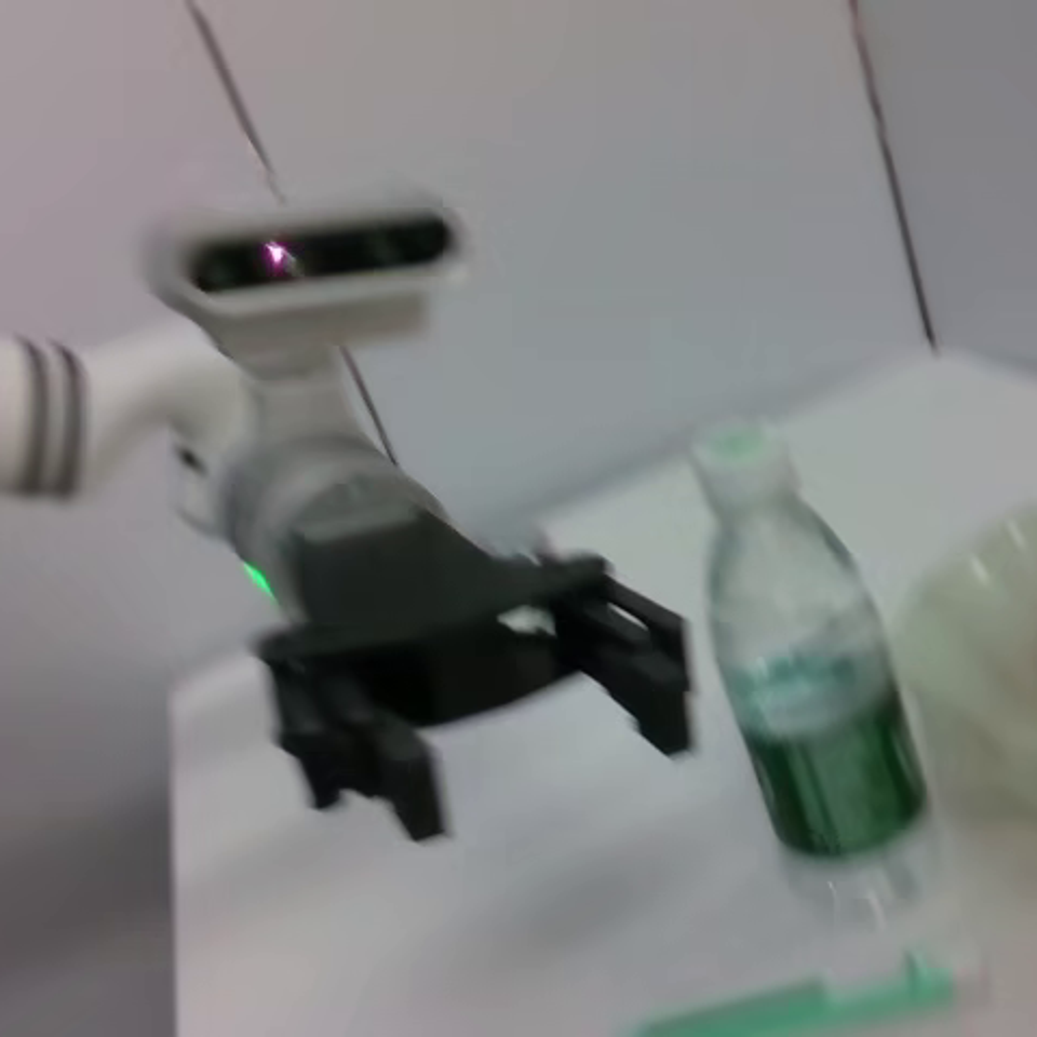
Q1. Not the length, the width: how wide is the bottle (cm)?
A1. approx. 5.7 centimeters

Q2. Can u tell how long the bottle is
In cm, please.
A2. approx. 18.7 centimeters

